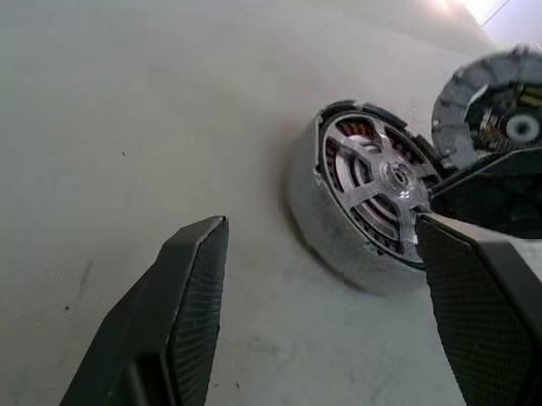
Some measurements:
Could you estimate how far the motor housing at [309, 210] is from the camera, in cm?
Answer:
The motor housing at [309, 210] sits about 17.5 cm away.
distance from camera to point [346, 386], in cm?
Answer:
About 15.5 cm.
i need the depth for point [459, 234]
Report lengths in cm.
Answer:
Its depth is about 8.2 cm.
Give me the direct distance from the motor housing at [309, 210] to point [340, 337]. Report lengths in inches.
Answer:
Approximately 2.1 in.
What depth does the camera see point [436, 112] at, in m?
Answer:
Around 0.203 m.
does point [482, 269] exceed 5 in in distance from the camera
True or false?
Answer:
False.
